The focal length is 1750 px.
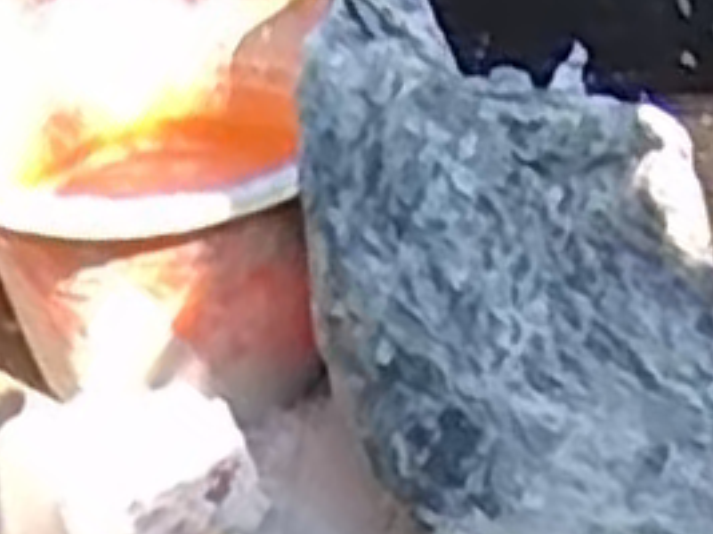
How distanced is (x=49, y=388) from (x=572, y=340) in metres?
0.302

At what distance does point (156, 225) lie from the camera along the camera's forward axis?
881 mm

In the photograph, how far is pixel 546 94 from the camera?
37.45 inches

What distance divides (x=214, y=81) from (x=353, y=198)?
0.223 metres

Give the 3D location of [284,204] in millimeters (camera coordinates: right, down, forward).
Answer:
(-36, -31, 879)

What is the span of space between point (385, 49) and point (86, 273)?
192mm

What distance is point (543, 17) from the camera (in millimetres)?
1181

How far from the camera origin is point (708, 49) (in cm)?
120.3

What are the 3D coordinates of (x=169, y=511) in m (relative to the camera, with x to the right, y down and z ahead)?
(-0.095, 0.125, 0.916)

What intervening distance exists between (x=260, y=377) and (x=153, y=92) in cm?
21.3

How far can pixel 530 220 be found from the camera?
980mm

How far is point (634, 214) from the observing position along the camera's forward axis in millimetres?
1025

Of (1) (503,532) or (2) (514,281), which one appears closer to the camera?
(1) (503,532)

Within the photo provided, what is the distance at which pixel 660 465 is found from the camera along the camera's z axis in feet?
3.080

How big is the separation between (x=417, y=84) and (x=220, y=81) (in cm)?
21.2

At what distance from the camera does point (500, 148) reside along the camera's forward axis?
958 mm

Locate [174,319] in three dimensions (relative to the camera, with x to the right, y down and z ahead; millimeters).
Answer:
(-96, 27, 945)

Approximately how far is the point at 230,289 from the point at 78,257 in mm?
79

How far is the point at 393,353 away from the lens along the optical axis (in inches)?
34.25
